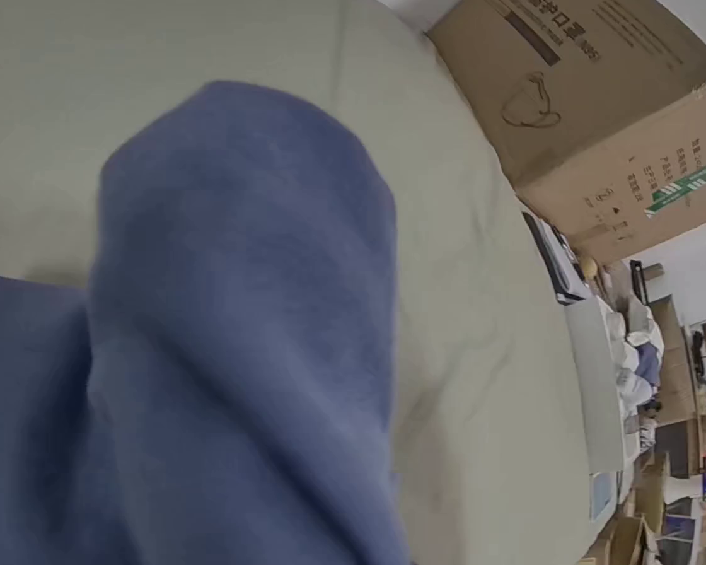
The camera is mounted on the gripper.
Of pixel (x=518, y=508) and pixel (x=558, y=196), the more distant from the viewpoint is pixel (x=558, y=196).
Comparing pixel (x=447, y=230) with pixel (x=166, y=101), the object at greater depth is pixel (x=447, y=230).
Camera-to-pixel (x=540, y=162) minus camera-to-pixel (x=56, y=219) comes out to 438 millimetres.
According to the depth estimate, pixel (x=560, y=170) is 551 millimetres from the camera.
